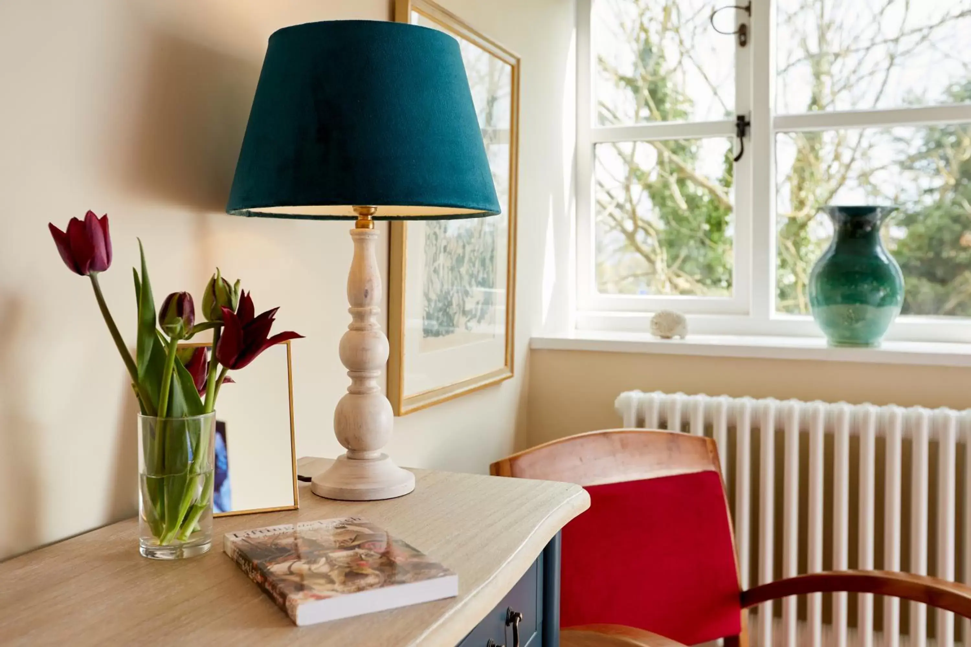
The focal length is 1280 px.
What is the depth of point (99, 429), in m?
1.511
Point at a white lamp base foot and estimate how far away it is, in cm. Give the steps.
Position in the image: (363, 479)
Opposite edges: (311, 482), (414, 478)
Span in pixels = √((414 − 311)² + (482 − 478)²) = 103 px
Physical span ≈ 13.3 cm
Distance from the camera = focal length × physical span ÷ span in pixels = 1280 × 13.3 ÷ 103 = 165.3 cm
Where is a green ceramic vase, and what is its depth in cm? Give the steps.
Position in the image: (855, 279)
Opposite edges: (853, 345), (859, 207)
Span in pixels = √((859 − 853)² + (345 − 207)²) = 138 px
Physical span ≈ 29.4 cm
Distance from the camera = focal length × physical span ÷ span in pixels = 1280 × 29.4 ÷ 138 = 272.7 cm
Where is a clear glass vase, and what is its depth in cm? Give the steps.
Position in the image: (175, 486)
Opposite edges: (173, 558), (177, 418)
Span in pixels = √((177 − 173)² + (558 − 418)²) = 140 px
Physical span ≈ 15.3 cm
Distance from the camera = focal length × physical span ÷ span in pixels = 1280 × 15.3 ÷ 140 = 139.9 cm
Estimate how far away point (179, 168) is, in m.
1.610
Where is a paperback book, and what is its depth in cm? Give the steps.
Position in the image: (338, 569)
Opposite edges: (225, 552), (456, 583)
Span in pixels = √((456 − 225)² + (583 − 552)²) = 233 px
Physical span ≈ 24.1 cm
Distance from the camera = focal length × physical span ÷ span in pixels = 1280 × 24.1 ÷ 233 = 132.4 cm
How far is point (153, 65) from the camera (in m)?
1.561
